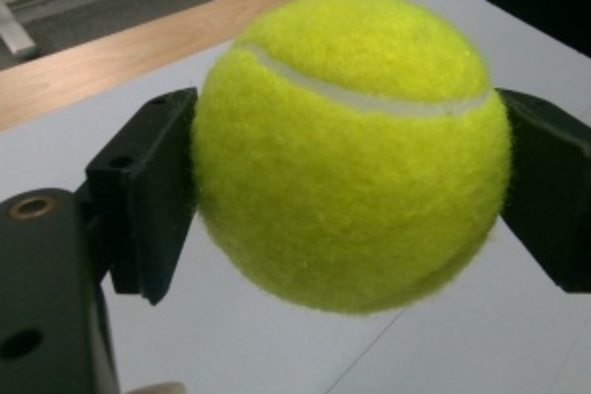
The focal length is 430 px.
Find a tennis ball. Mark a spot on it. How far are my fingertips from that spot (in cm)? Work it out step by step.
Where the fingertips would meet: at (334, 137), depth ≈ 10.8 cm
Tennis ball: at (352, 129), depth ≈ 7.6 cm
Ahead = object depth - fingertip depth = 7.6 - 10.8 = -3.2 cm
Right of the fingertips ≈ 0.2 cm
Down from the fingertips ≈ 0.0 cm
Distance = sqrt(ahead^2 + right^2 + down^2) = sqrt((-3.2)^2 + 0.2^2 + 0.0^2) = 3.2 cm
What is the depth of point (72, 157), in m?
0.328
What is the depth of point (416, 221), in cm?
7.9
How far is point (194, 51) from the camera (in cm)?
46.6
